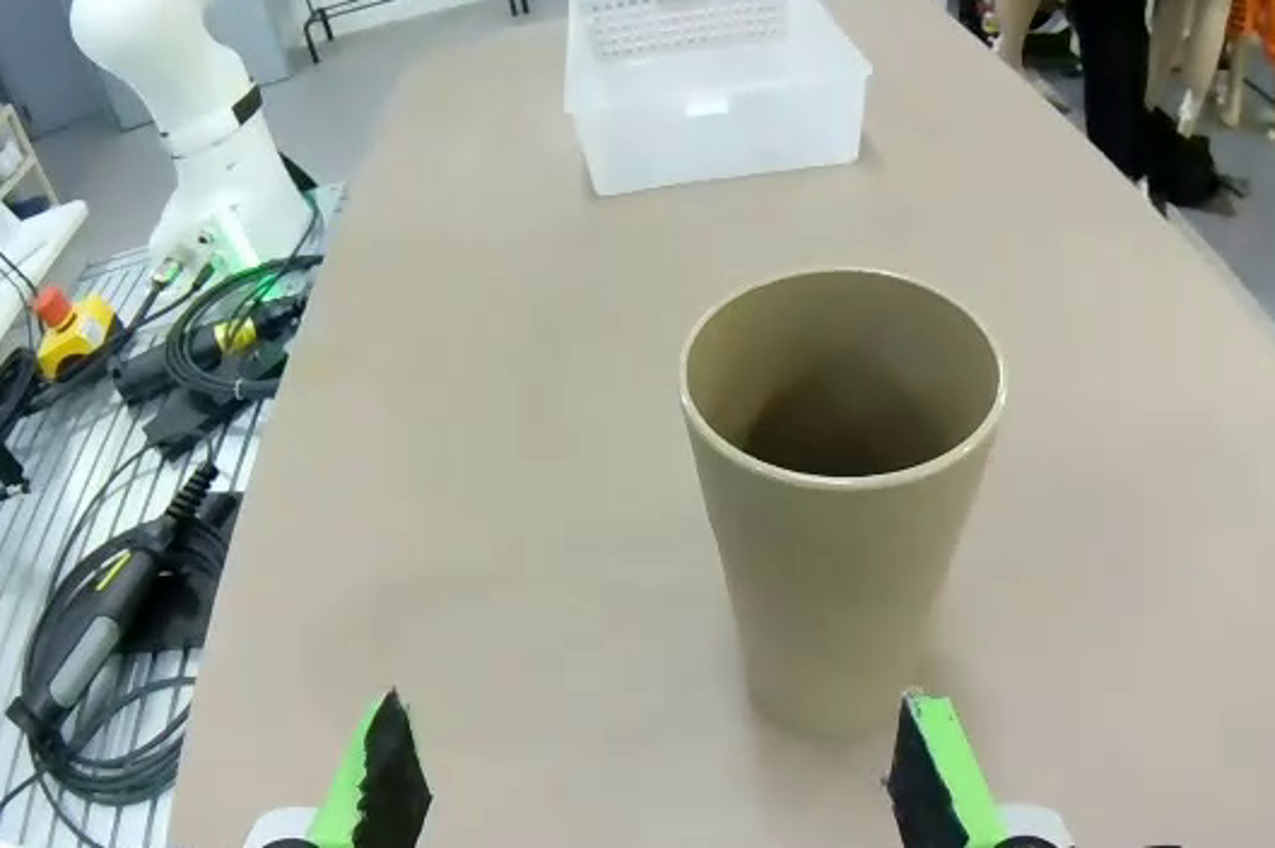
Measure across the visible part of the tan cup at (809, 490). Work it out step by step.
Real size ≈ 7.3 cm
Endpoints: (694, 455), (957, 536)
Apparent size = √((957 - 694)² + (536 - 455)²) = 275 px
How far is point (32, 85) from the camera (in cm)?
367.5
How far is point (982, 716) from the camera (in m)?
0.306
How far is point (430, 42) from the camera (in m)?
3.485
